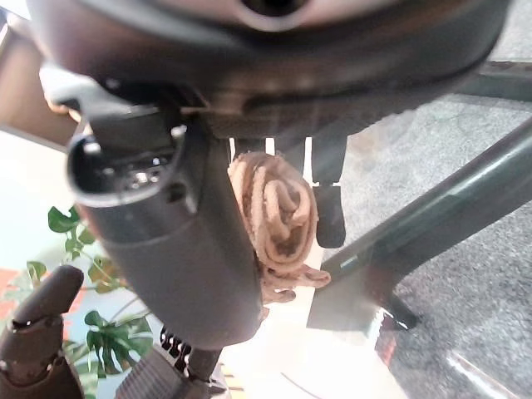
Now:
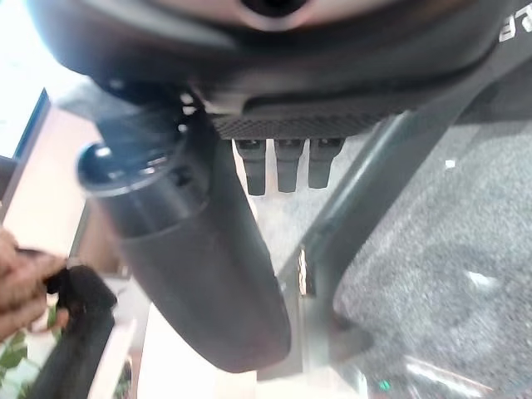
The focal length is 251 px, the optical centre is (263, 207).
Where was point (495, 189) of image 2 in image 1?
out of view
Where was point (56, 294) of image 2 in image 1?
hidden
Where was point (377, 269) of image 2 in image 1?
[448, 258]
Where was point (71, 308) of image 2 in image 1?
hidden
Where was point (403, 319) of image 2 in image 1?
[459, 315]
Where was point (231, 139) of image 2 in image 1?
on the gripper
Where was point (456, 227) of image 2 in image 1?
out of view
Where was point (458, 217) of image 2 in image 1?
out of view
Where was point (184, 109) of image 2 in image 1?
on the gripper
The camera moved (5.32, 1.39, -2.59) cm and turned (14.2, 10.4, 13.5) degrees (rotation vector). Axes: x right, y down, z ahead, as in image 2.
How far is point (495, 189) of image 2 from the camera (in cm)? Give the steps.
In image 1: out of view, so can't triangulate
Estimated depth ≈ 46.6 cm
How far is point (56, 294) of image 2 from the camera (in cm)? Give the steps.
In image 1: hidden, so can't triangulate
Estimated depth ≈ 22.3 cm
